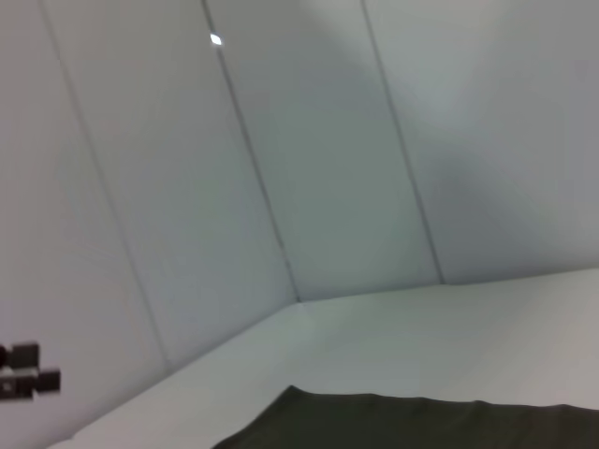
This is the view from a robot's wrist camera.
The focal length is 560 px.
| the surface at 253,322 z-depth | 1207 millimetres |
| sensor-to-surface at 122,383 distance | 965 millimetres |
| the surface at 520,163 camera depth | 913 millimetres |
